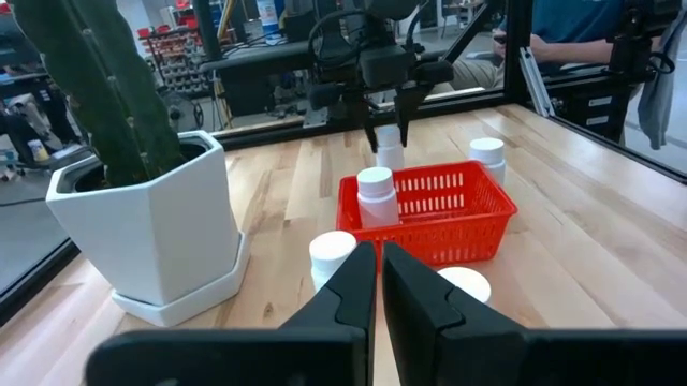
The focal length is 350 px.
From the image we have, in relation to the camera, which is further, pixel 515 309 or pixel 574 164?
pixel 574 164

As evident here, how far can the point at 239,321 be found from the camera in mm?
310

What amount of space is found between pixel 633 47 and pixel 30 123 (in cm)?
413.8

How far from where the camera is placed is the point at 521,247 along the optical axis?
1.115 ft

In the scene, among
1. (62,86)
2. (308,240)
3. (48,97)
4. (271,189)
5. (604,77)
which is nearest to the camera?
(62,86)

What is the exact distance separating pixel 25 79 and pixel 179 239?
3890 mm

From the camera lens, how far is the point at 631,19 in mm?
690

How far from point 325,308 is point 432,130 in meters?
0.658

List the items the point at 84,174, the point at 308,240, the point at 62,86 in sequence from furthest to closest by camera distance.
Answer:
1. the point at 308,240
2. the point at 84,174
3. the point at 62,86

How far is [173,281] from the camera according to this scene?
0.313 meters

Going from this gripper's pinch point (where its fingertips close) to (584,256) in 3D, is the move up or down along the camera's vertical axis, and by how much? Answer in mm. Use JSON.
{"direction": "down", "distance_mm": 35}

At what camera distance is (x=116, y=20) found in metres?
0.262

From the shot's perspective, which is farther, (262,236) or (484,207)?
(262,236)

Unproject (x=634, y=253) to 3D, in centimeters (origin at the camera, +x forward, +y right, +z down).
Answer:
(30.1, 25.3, 5.0)

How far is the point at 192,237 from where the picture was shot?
30.8 cm

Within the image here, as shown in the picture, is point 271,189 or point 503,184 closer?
point 503,184

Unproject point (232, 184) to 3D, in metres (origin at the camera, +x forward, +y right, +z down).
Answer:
(0.597, -0.196, -0.020)

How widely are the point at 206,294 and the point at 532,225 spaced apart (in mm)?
338

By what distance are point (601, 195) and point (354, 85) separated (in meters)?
0.317

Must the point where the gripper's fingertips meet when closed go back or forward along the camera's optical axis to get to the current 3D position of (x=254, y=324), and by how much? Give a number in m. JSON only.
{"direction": "forward", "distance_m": 0.195}

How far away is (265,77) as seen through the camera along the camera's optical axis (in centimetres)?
110.4

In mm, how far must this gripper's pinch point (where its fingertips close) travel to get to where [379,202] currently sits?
229

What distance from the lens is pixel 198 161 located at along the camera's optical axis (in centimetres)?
28.9

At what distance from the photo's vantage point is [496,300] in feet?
0.940

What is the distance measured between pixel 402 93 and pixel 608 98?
1.870 feet

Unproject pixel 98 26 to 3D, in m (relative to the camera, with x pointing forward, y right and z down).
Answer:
(0.251, -0.181, -0.125)

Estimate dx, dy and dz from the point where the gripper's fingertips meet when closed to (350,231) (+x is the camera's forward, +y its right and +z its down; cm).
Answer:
(20.4, -0.7, 1.2)
